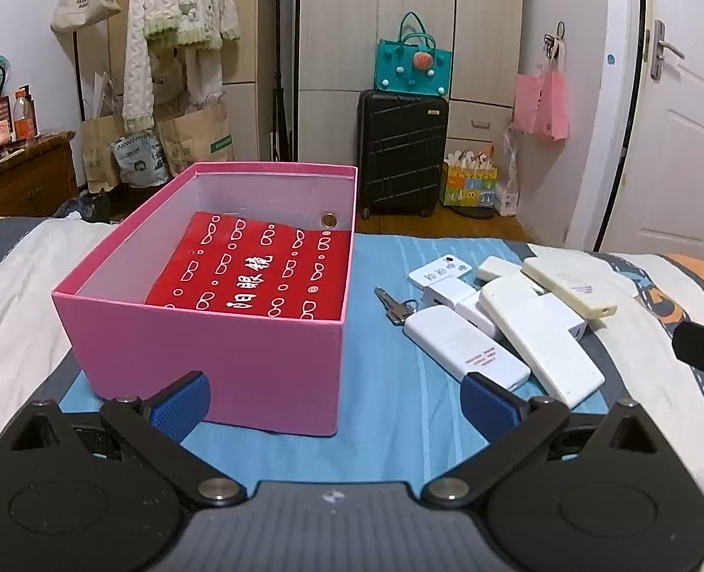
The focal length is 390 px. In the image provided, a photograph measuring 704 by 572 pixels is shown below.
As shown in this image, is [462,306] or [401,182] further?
[401,182]

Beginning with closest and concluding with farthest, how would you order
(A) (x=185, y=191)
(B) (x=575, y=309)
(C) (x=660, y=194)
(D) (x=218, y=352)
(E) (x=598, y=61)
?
(D) (x=218, y=352)
(B) (x=575, y=309)
(A) (x=185, y=191)
(E) (x=598, y=61)
(C) (x=660, y=194)

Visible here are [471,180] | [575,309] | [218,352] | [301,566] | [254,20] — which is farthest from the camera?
[471,180]

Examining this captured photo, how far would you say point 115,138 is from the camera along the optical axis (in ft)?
4.246

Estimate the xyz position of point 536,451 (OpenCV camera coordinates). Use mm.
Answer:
(39, 34, 70)

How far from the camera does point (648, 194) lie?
113.2 cm

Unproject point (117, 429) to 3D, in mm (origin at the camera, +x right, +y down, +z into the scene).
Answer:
(-51, 32, 71)

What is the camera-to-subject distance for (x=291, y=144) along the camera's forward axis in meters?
1.688

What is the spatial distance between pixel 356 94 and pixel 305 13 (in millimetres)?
422

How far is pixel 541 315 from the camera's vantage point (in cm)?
33.1

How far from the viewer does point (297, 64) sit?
4.265 ft

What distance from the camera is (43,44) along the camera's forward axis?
0.954 metres

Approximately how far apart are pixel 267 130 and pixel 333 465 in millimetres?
1794

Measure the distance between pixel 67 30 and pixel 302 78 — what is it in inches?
41.81

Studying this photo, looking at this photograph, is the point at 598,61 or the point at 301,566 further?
the point at 598,61

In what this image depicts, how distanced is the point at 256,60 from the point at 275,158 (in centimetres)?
52.2

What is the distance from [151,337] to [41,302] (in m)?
0.293

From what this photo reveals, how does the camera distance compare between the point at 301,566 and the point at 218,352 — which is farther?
the point at 218,352

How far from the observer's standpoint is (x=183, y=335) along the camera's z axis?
21.6 centimetres

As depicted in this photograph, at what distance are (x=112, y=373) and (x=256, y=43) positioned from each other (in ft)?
5.420

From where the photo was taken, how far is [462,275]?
0.456 meters

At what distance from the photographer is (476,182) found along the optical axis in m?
1.720

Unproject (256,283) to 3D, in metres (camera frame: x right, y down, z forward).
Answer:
(-0.096, -0.002, 0.386)
